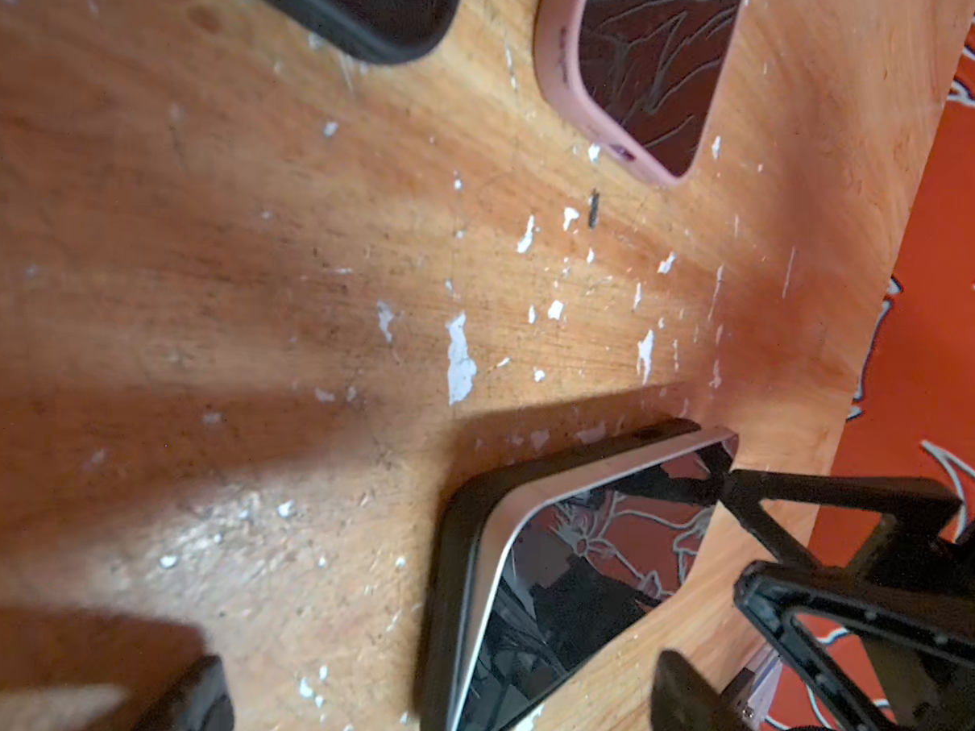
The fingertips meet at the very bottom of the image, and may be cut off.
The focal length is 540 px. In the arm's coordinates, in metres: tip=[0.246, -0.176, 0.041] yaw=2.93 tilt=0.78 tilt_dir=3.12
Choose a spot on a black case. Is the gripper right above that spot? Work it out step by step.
Black case: pixel (435, 641)
Spot straight below the gripper: (331, 595)
Error right in the image ≈ 0.023 m
Error up in the image ≈ -0.023 m
Image right, in the arm's axes = (cos(yaw), sin(yaw)) = (cos(2.93), sin(2.93)) = (-0.978, 0.210)
Image up, in the arm's axes = (-sin(yaw), cos(yaw)) = (-0.210, -0.978)
Move = error right * image right + error up * image up = 0.023 * (-0.978, 0.210) + (-0.023) * (-0.210, -0.978) = (-0.018, 0.027) m
Goal = tip + move = (0.246, -0.176) + (-0.018, 0.027) = (0.228, -0.149) m
Distance to move = sqrt((-0.018)^2 + 0.027^2) = 0.032 m
Lined up (within 0.02 m)? 0.032 >= 0.02, so no
